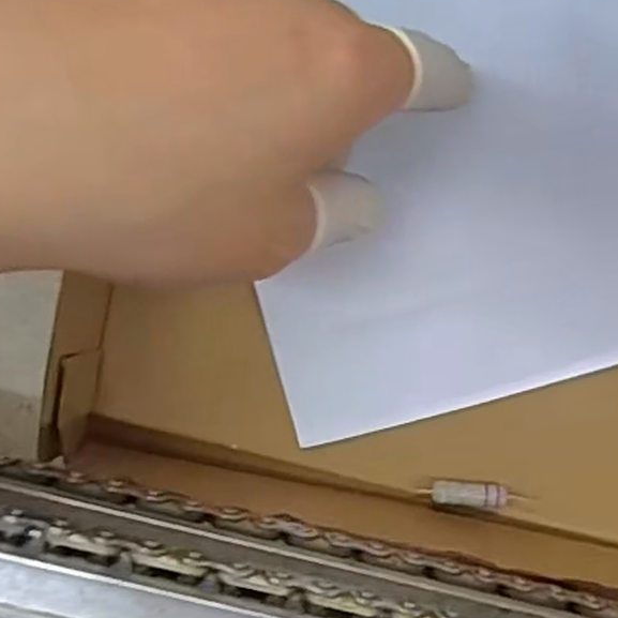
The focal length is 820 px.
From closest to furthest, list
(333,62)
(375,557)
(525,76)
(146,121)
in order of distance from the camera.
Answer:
(146,121)
(333,62)
(375,557)
(525,76)

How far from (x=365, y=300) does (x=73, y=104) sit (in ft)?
0.48

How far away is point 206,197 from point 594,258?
6.17 inches

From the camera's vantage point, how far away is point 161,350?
26.5 cm

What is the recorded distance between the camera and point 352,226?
0.21 metres

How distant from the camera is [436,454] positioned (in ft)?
0.89

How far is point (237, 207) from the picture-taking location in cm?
15.6

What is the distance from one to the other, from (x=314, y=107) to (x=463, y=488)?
0.15m

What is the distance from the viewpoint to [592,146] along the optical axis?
25.6cm

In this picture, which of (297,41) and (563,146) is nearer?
(297,41)

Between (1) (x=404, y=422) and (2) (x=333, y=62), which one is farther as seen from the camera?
(1) (x=404, y=422)

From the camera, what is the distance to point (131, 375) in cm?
26.6

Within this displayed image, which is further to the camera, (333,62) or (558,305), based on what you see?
(558,305)

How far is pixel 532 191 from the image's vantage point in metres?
0.26

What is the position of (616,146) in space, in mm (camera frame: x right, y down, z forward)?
(96, -51, 256)

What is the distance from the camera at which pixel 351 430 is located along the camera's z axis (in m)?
0.27

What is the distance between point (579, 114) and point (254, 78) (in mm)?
140

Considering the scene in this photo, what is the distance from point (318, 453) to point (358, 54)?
0.14m

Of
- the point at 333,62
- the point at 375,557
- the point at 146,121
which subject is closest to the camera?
the point at 146,121

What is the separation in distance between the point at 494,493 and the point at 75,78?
192 mm

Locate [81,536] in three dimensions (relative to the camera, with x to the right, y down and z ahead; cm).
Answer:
(-4.7, 4.7, 17.2)

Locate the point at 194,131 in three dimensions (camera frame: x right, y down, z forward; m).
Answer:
(-0.020, -0.031, 0.146)

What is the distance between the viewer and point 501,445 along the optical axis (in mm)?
272
